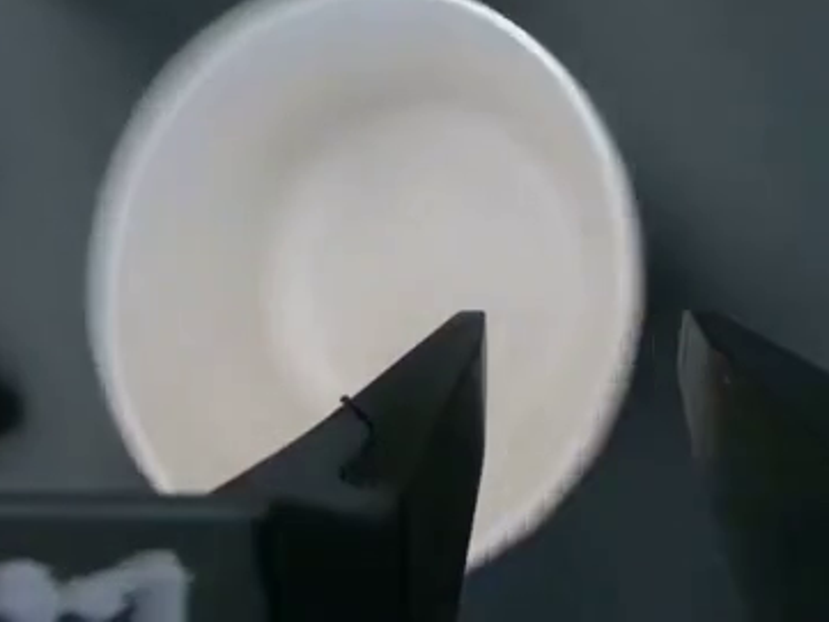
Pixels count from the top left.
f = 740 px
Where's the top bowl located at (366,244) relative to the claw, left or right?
left
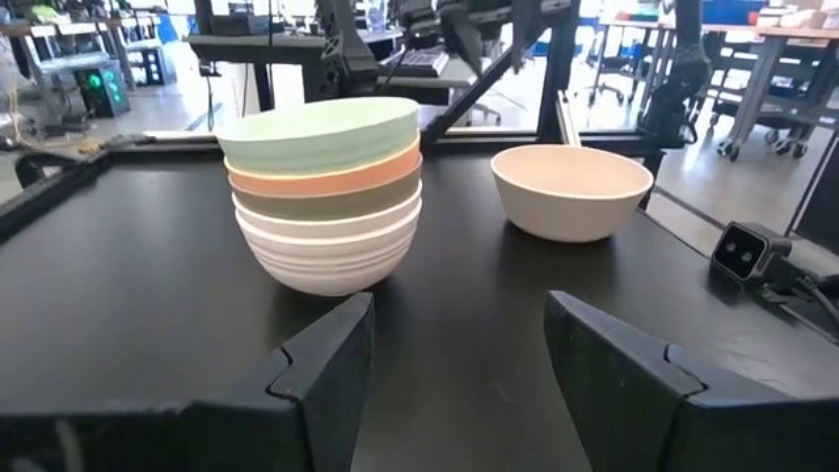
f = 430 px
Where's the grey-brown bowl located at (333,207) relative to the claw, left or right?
left
